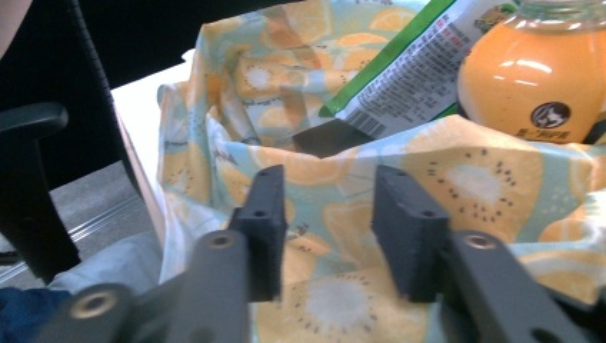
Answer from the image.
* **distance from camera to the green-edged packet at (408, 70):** 18.0 cm
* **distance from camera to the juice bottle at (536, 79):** 10.6 cm
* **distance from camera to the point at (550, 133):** 11.2 cm
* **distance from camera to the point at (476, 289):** 5.5 cm
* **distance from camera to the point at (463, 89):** 13.3 cm
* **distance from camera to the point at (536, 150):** 8.8 cm
